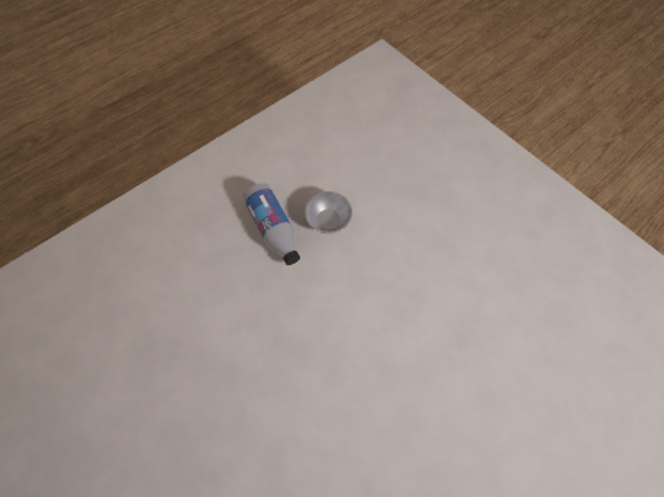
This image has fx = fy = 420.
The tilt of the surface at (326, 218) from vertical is 89 deg.
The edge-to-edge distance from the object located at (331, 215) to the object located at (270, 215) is 3.0 cm.
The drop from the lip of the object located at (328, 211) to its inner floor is 3.2 cm.
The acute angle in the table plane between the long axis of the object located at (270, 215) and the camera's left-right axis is 61 deg.
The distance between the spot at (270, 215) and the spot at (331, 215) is 13.1 cm.
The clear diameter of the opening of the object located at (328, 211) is 8.7 cm.
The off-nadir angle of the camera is 24 deg.
